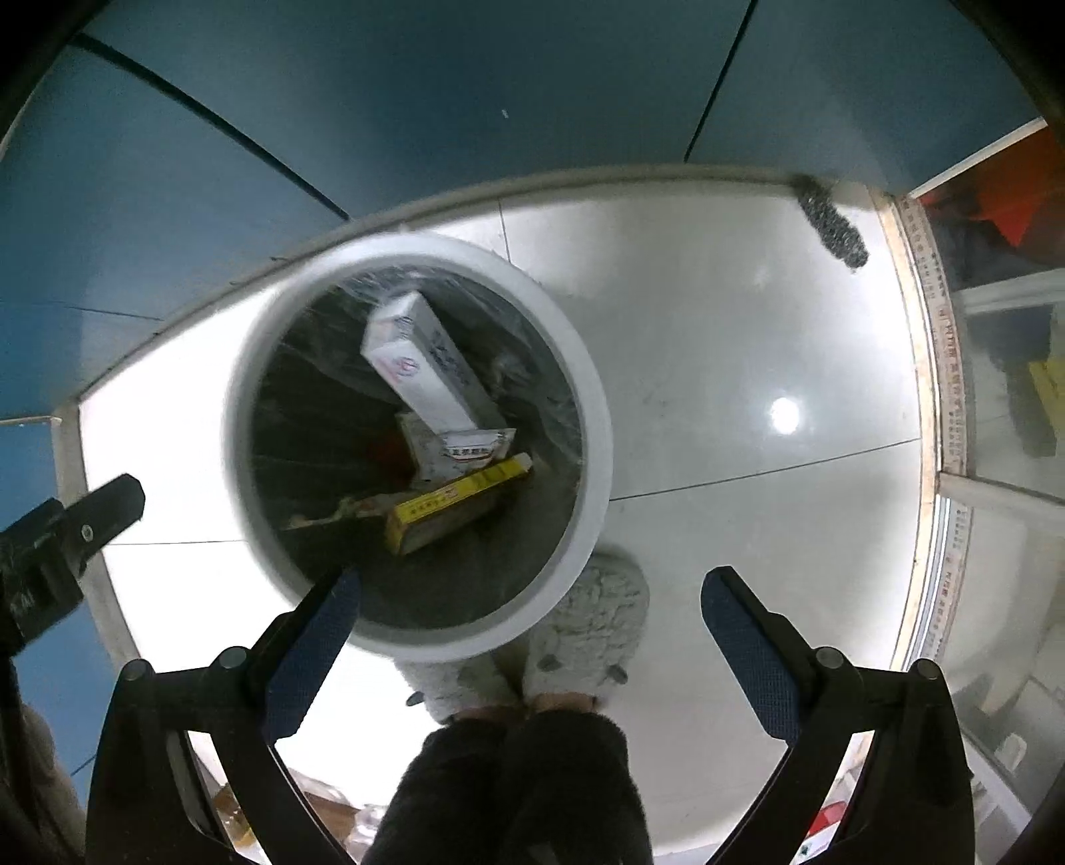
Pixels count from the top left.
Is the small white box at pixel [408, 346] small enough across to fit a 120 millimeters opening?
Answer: yep
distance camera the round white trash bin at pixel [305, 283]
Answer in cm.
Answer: 19.9
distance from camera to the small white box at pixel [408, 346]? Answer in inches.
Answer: 9.2
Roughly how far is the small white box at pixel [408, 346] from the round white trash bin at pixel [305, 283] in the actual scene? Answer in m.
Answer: 0.077
